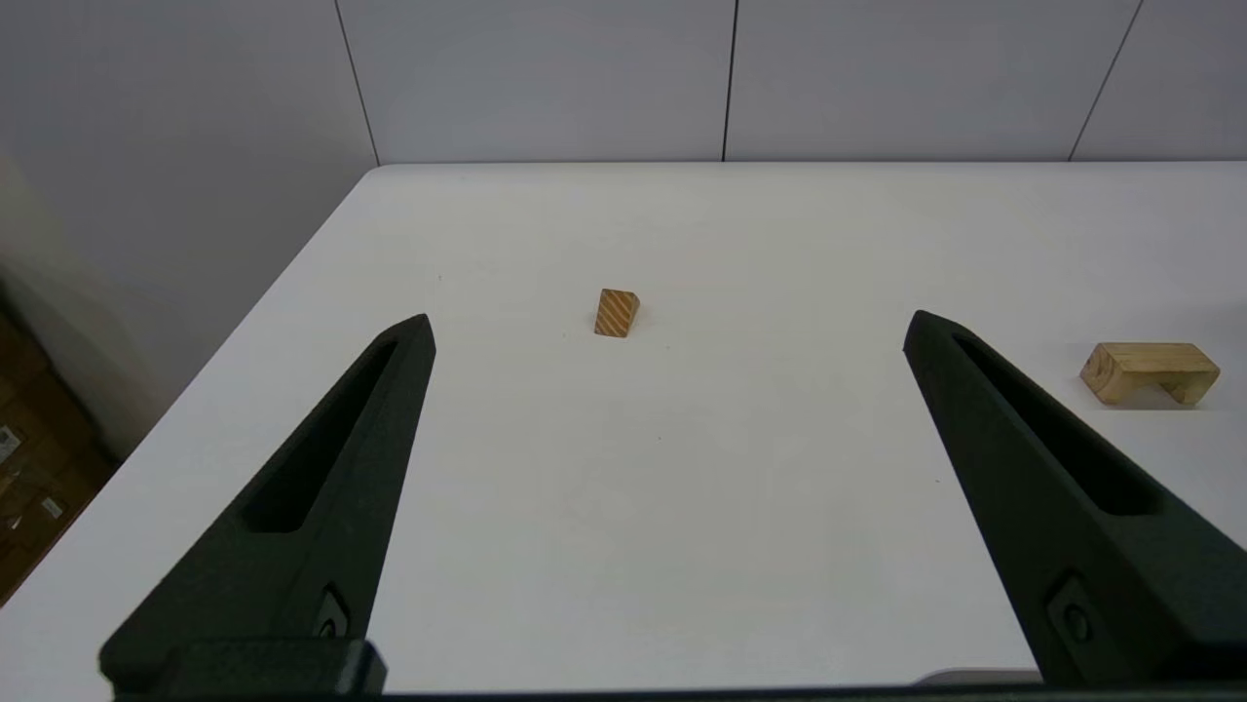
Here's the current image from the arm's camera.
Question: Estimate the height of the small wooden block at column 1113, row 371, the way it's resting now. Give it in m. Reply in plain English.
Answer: The small wooden block at column 1113, row 371 stands 0.033 metres high.

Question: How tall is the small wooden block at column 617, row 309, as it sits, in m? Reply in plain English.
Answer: As it sits, the small wooden block at column 617, row 309 is 0.021 metres tall.

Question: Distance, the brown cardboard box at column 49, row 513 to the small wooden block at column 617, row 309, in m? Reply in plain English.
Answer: In the real scene, the brown cardboard box at column 49, row 513 and the small wooden block at column 617, row 309 are separated by 1.083 metres, point to point.

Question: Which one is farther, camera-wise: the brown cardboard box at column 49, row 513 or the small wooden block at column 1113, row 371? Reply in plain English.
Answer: Between the brown cardboard box at column 49, row 513 and the small wooden block at column 1113, row 371, the object deeper in the scene is the brown cardboard box.

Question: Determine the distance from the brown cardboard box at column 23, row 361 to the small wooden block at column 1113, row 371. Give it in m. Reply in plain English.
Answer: The brown cardboard box at column 23, row 361 and the small wooden block at column 1113, row 371 are 1.323 metres apart.

